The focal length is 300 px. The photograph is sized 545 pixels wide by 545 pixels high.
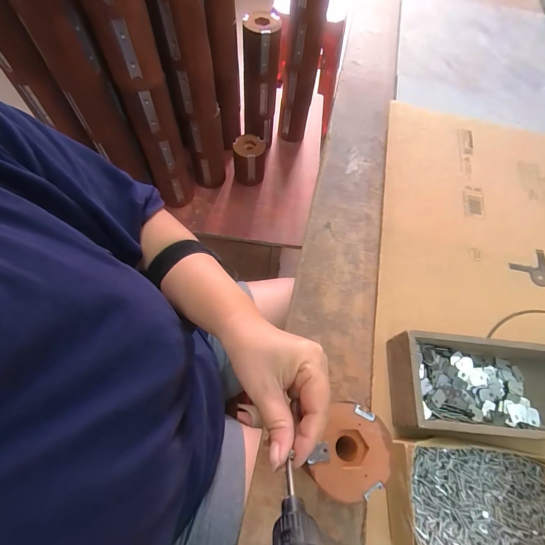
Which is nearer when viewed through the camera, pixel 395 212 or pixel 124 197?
pixel 124 197

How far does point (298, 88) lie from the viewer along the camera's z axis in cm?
74.4

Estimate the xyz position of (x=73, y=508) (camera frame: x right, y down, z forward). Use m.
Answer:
(-0.099, 0.119, 0.150)

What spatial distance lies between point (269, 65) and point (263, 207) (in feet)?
1.00

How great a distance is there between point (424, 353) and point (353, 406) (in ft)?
0.44

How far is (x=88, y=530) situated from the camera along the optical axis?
15.3 cm

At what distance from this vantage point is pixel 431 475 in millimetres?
304

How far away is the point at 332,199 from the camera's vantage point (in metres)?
0.50

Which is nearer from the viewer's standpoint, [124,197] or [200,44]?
[124,197]

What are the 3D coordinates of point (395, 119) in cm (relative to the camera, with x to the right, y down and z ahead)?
(23.5, -29.1, 57.1)

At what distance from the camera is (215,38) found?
667 millimetres

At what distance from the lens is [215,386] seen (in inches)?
15.35

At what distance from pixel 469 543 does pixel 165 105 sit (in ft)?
2.34

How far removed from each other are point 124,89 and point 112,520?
0.57 metres

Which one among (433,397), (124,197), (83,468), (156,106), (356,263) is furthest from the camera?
(156,106)

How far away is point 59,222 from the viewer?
0.623 ft

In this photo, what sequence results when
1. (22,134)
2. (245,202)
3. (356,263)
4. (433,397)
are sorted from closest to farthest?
1. (22,134)
2. (433,397)
3. (356,263)
4. (245,202)

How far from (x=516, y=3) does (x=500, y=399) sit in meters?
1.09

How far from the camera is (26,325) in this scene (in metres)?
0.14

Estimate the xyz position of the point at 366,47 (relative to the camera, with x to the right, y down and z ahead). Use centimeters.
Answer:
(21.7, -51.7, 69.3)

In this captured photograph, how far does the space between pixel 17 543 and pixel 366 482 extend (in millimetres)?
240

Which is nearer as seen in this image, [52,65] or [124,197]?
[124,197]

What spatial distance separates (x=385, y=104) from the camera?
597mm
